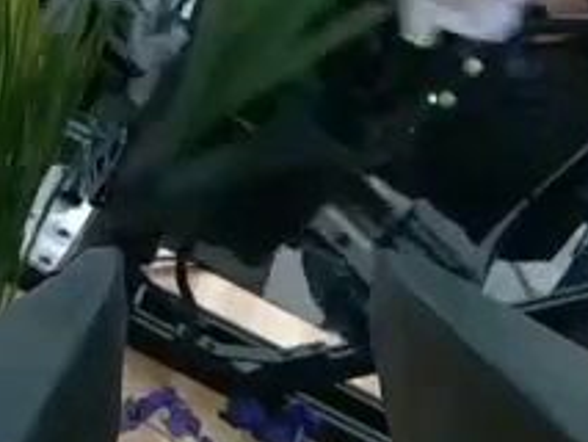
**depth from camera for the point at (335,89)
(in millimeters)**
307 mm.

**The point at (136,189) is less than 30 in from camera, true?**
yep

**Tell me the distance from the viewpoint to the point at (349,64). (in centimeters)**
Its depth is about 30.7 cm.

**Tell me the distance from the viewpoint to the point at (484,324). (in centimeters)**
Close to 8.7 cm.

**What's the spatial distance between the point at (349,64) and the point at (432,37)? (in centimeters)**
3.1 cm

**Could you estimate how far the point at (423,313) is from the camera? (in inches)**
It's about 3.5 in away.

